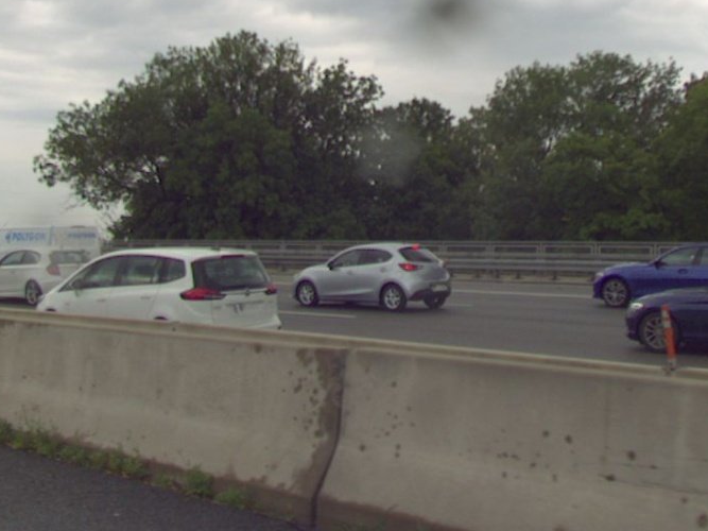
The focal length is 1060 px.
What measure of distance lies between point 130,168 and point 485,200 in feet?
86.7

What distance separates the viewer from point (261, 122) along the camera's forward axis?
7506cm

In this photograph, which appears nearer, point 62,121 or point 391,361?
point 391,361

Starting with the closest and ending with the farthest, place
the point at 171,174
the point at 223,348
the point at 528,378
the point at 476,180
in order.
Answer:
the point at 528,378
the point at 223,348
the point at 171,174
the point at 476,180

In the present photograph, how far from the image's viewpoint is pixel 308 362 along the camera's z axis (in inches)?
431

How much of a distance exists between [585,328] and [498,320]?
2.25 metres

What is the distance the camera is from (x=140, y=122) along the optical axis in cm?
7631

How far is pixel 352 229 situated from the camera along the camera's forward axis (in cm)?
7822

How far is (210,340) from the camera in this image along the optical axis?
1189 centimetres

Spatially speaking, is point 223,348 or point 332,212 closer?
point 223,348

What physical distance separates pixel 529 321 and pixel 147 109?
58.2 m

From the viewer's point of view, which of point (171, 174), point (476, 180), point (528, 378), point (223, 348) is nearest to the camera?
point (528, 378)

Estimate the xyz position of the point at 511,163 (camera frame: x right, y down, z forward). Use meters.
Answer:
(10.74, -6.82, 72.36)

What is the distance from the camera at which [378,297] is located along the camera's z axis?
2330cm

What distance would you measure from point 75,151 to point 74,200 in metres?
3.47

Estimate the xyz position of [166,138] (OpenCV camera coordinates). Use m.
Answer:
(-13.24, -8.69, 73.88)

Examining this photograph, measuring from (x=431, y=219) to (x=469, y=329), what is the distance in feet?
199

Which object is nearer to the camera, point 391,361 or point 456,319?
point 391,361

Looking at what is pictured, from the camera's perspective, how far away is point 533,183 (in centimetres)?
7384

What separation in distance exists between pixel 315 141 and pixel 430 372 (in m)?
69.7

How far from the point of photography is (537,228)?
71.6 m

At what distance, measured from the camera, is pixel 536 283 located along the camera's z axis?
108 feet

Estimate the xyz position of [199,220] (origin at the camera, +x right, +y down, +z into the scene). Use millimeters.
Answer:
(-11064, -3187, 75388)
